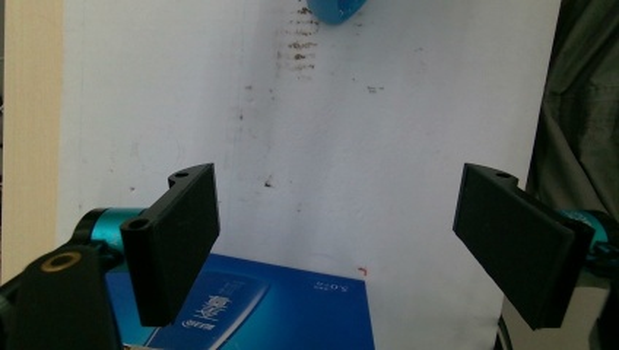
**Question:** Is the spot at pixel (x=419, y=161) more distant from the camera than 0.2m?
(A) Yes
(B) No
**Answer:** (A)

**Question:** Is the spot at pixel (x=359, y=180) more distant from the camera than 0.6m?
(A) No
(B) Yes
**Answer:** (A)

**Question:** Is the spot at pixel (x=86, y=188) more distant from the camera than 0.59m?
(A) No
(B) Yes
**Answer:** (A)

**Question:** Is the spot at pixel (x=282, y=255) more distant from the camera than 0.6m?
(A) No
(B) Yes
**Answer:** (A)

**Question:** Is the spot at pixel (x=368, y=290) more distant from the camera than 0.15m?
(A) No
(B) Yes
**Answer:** (B)

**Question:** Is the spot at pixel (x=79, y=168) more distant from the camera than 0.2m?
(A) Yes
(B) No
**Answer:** (A)

